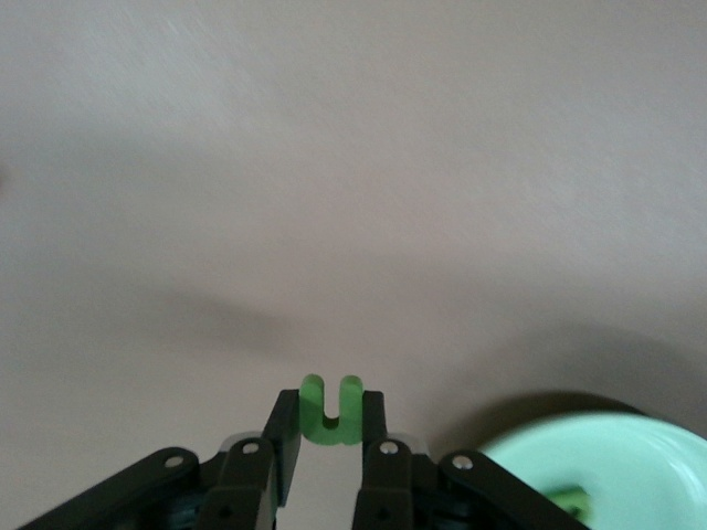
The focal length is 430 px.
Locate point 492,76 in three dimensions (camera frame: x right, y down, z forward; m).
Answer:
(0.068, -0.097, 0.213)

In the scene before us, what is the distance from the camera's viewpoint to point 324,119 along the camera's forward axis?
21.8 cm

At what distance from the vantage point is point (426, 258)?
0.23 metres

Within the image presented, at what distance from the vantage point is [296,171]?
8.80 inches

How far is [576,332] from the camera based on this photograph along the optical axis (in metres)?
0.24

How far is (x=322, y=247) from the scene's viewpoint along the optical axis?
232 mm

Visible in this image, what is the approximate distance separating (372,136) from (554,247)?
114 millimetres

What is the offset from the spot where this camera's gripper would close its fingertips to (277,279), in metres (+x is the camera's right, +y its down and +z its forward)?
(-0.033, -0.057, 0.071)

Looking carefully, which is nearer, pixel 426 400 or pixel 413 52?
pixel 413 52

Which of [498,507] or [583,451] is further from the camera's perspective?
[583,451]

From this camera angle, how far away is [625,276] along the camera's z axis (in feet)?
0.77

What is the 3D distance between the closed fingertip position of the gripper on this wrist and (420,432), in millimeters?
108

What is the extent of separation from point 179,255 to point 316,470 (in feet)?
0.50

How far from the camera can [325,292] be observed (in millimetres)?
237

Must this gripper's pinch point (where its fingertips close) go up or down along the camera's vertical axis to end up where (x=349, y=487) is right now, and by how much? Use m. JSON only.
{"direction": "down", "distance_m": 0.072}

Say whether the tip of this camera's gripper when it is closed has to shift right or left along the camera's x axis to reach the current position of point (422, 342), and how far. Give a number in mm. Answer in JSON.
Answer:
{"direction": "right", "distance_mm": 47}

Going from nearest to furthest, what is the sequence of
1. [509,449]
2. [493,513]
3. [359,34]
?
1. [493,513]
2. [359,34]
3. [509,449]

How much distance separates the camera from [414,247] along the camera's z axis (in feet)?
0.76

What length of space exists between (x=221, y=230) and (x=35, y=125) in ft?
0.35

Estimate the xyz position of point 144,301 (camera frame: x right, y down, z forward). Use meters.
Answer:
(-0.119, 0.018, 0.238)

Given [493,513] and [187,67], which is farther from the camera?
[187,67]

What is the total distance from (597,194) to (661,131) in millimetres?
44

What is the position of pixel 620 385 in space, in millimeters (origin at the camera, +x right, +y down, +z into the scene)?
(154, 68, 248)

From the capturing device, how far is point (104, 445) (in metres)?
0.26

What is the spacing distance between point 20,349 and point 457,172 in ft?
0.87

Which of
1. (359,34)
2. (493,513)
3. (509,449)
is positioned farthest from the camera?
(509,449)

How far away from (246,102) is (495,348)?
0.19m
